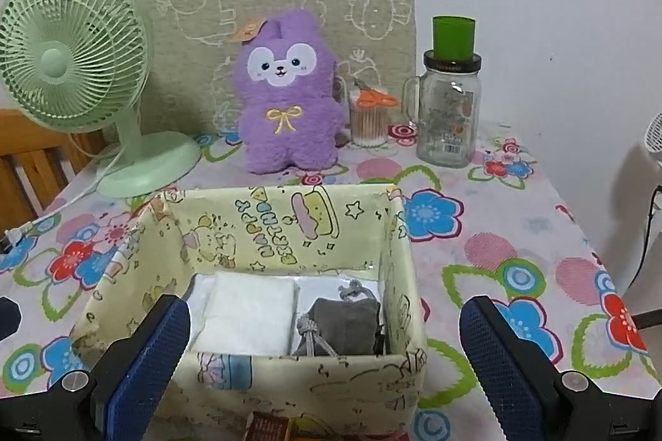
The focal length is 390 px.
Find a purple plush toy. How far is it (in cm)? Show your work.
Pixel: (289, 124)
Opposite edges: (238, 95), (332, 87)
Apparent span = sqrt((332 - 238)**2 + (95 - 87)**2) = 94 px
True span ~ 12.4 cm
Distance = focal length * true span / apparent span = 390 * 12.4 / 94 = 51.4 cm
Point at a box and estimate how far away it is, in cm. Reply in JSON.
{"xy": [282, 229], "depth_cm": 30.4}
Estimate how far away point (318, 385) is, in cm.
16.9
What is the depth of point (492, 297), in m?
0.30
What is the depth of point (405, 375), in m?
0.17
